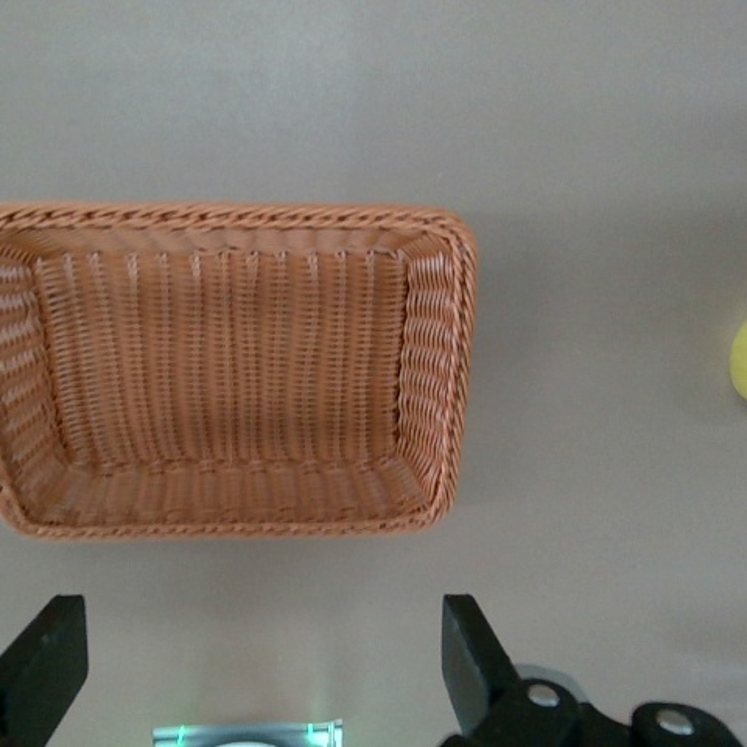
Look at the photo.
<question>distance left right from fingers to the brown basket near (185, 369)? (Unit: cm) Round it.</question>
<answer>Looks like 8 cm to the left.</answer>
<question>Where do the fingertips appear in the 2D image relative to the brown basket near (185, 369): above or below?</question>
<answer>The fingertips appear below the brown basket near (185, 369) in the 2D image.</answer>
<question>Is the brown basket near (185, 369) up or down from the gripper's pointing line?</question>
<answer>Shift up.</answer>
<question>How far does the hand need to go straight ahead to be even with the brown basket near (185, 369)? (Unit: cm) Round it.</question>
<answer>31 cm or so.</answer>
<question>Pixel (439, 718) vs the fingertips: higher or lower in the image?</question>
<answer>Pixel (439, 718) is lower in the image.</answer>
